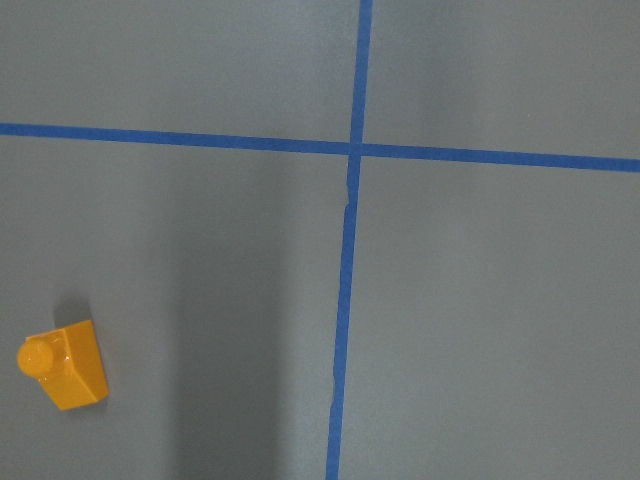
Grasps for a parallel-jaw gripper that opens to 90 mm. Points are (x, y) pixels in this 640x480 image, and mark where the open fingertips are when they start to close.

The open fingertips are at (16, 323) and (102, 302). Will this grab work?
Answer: No

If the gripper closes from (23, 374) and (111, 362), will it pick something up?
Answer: Yes

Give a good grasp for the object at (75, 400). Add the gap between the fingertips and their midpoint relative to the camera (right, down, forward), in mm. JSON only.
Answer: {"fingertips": [[27, 390], [109, 363]], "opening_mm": 68, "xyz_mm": [-193, 105, 351]}

